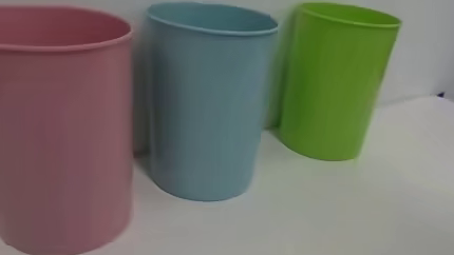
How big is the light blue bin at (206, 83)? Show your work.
Real span ≈ 26.7 cm
Opposite edges: (212, 4), (212, 200)
Span in the image = 200 − 4 = 196 px
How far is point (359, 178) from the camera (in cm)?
65.5
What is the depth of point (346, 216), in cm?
56.5
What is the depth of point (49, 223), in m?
0.414
